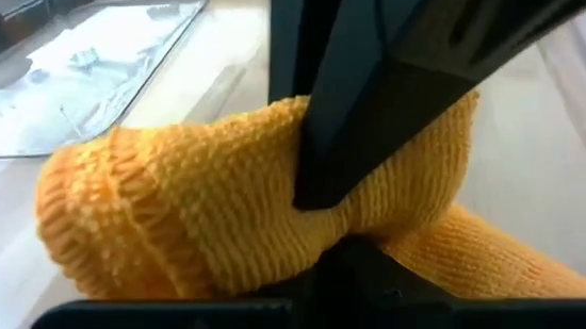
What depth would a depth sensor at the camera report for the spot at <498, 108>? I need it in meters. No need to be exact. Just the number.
0.15
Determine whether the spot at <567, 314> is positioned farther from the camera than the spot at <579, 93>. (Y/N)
N.
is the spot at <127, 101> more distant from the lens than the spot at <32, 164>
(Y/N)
Y.
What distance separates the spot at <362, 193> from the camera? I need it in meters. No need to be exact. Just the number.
0.07
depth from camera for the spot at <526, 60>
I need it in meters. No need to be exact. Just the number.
0.18
